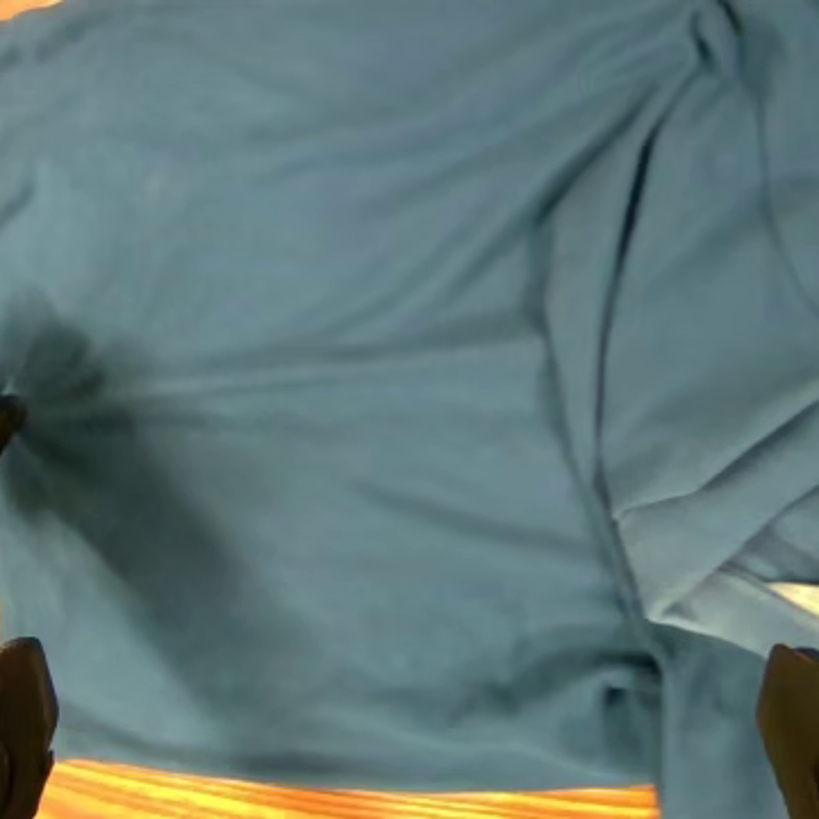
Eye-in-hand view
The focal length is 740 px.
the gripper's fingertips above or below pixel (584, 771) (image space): above
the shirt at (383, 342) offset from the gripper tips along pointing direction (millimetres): 294
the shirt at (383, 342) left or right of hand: left
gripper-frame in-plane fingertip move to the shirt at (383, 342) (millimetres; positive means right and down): [-22, 58]
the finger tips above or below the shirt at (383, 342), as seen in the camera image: below
